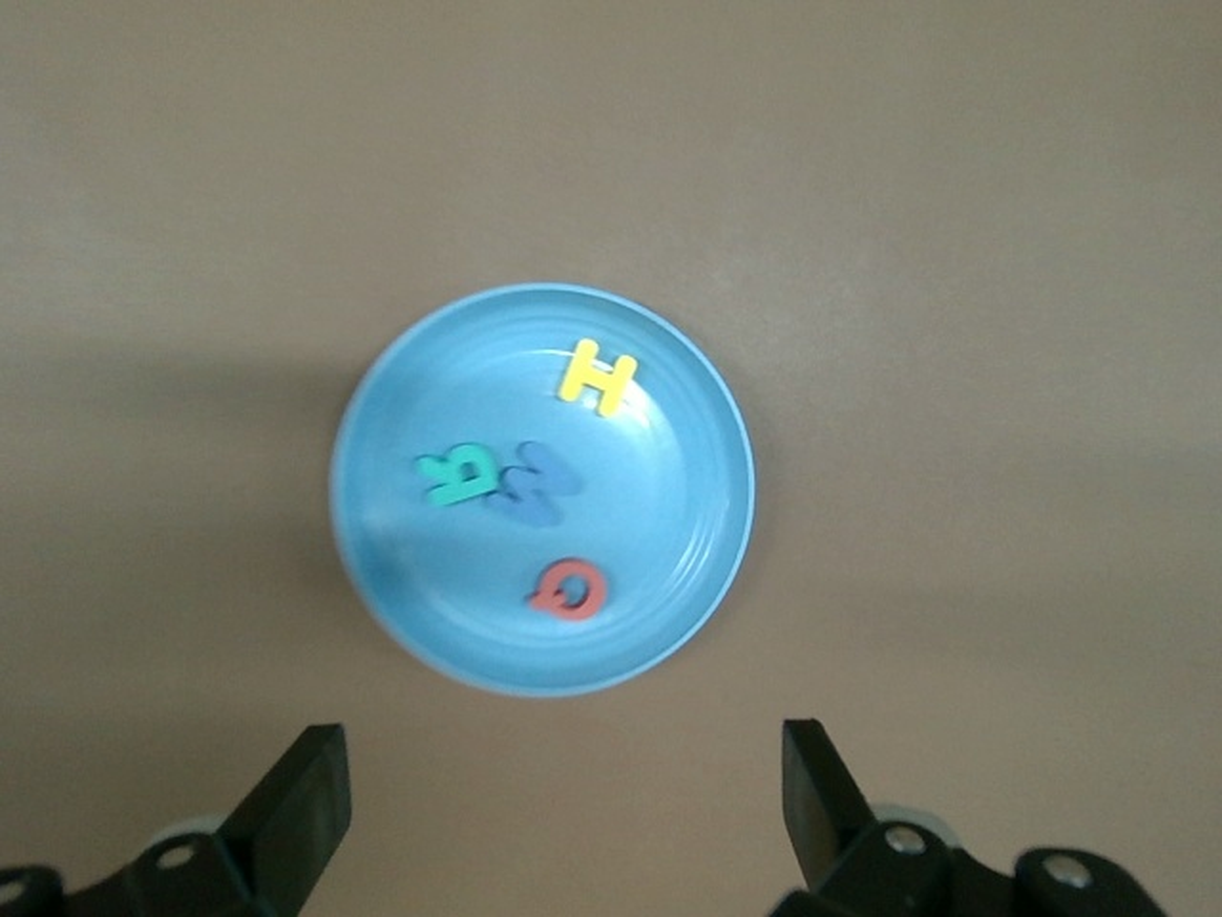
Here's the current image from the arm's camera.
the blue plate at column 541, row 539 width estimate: 7.7 inches
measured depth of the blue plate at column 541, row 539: 14.6 inches
